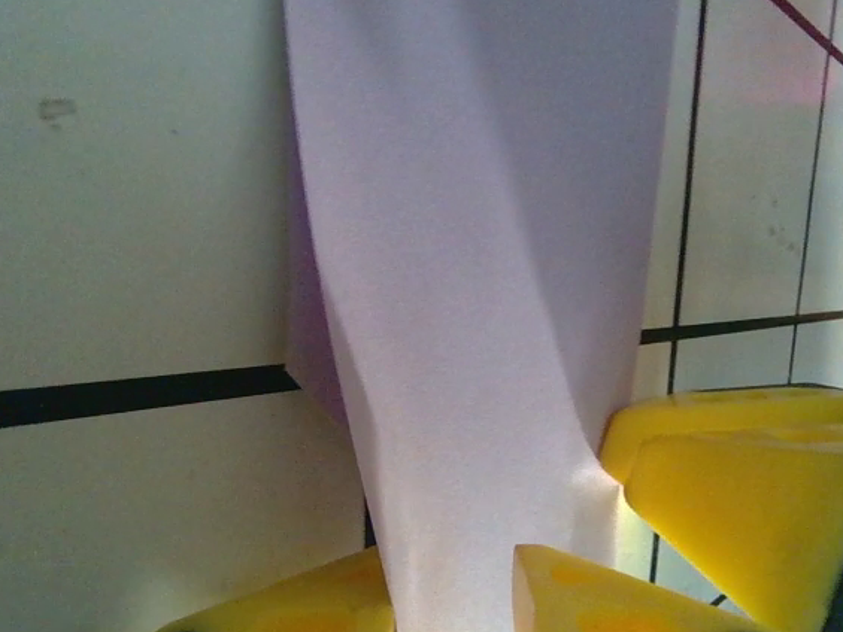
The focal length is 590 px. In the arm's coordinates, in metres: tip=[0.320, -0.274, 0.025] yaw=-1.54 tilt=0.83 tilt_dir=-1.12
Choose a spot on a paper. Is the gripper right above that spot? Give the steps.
Paper: at (481, 133)
Spot straight below the gripper: (407, 543)
Offset right in the image ~ 0.016 m
Offset up in the image ~ 0.071 m
Image right, in the arm's axes = (cos(yaw), sin(yaw)) = (cos(-1.54), sin(-1.54)) = (0.031, -1.000)
Image up, in the arm's axes = (-sin(yaw), cos(yaw)) = (1.000, 0.031)
Move = offset right * image right + offset up * image up = 0.016 * (0.031, -1.000) + 0.071 * (1.000, 0.031) = (0.071, -0.014) m
Goal = tip + move = (0.320, -0.274) + (0.071, -0.014) = (0.391, -0.288) m
Length of the move = sqrt(0.071**2 + (-0.014)**2) = 0.072 m
Lined up (within 0.02 m)? 0.072 >= 0.02, so no
